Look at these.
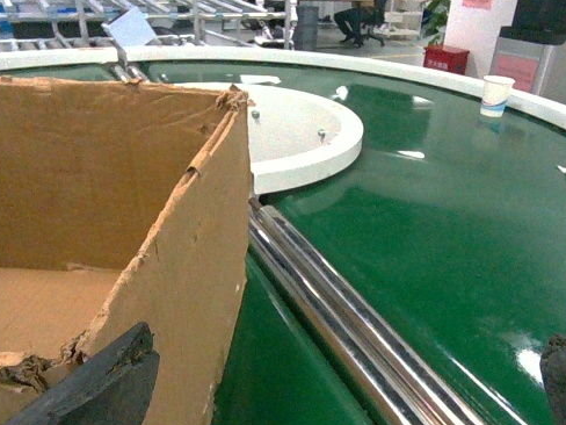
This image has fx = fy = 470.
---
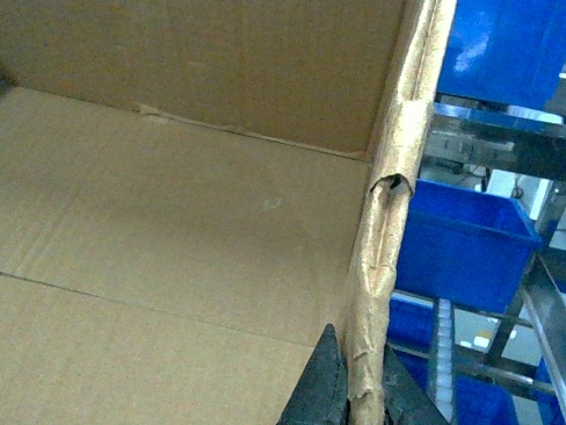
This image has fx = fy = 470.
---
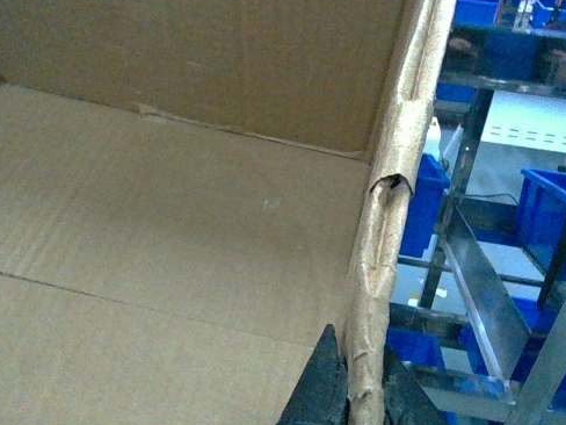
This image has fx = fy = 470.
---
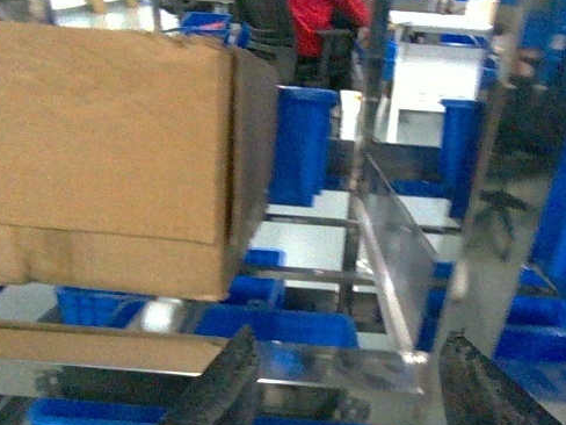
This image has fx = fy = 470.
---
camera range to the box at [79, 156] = 33 cm.
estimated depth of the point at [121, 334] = 35 cm.
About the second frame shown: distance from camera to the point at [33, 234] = 30 cm.
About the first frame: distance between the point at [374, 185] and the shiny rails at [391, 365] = 40 cm.
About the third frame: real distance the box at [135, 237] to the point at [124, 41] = 12 cm.
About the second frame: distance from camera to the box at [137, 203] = 31 cm.
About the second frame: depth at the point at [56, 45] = 32 cm.
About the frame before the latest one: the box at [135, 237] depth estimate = 30 cm.
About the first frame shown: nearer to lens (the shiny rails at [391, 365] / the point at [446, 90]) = The shiny rails at [391, 365].
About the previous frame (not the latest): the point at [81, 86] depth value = 34 cm.
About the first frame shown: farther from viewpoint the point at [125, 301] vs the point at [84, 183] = The point at [84, 183].
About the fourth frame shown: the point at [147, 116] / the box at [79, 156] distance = 6 cm.
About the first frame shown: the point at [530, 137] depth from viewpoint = 99 cm.
